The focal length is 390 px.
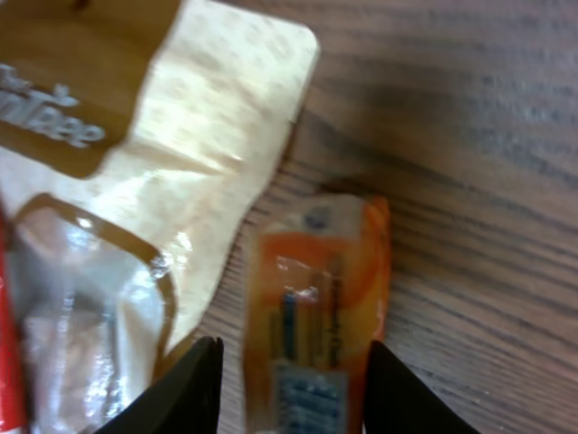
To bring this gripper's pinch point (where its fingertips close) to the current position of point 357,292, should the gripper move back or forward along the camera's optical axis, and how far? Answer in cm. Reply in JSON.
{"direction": "back", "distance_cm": 2.3}

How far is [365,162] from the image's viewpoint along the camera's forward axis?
0.379 feet

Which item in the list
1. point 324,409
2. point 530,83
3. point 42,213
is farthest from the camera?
point 42,213

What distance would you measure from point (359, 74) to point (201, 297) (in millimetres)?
88

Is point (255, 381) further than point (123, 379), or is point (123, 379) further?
point (123, 379)

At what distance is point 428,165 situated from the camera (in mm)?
110

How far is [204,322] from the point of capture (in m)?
0.144

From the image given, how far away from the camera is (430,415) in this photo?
0.194 ft

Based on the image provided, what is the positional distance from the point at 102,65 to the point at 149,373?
0.343 ft

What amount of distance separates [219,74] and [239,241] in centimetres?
5.3

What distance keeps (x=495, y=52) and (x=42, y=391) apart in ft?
0.598

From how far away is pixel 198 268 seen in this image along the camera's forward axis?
0.417 feet

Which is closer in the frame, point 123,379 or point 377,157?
point 377,157

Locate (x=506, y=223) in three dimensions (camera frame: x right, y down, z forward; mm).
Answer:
(60, 2, 107)

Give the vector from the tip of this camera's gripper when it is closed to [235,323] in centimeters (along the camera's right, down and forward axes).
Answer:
(-2.0, 0.4, 4.6)

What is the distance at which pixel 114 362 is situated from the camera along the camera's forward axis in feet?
0.453

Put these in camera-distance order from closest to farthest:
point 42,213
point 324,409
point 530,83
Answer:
point 324,409 → point 530,83 → point 42,213

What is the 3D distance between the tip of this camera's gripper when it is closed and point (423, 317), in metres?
0.047

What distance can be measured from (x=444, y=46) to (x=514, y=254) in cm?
6.0

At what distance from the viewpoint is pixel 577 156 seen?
9.9 cm

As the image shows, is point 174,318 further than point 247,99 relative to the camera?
Yes

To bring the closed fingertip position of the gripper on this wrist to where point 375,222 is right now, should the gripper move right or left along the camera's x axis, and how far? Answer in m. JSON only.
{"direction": "right", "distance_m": 0.017}

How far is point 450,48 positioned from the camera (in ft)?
0.339

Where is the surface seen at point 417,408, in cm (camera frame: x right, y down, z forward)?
(2.0, 3.0, 6.1)

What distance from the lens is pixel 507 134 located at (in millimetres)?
103

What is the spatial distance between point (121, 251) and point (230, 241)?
0.034 meters

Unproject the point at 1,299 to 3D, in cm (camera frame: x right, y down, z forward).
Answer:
(-9.7, 2.8, 13.2)
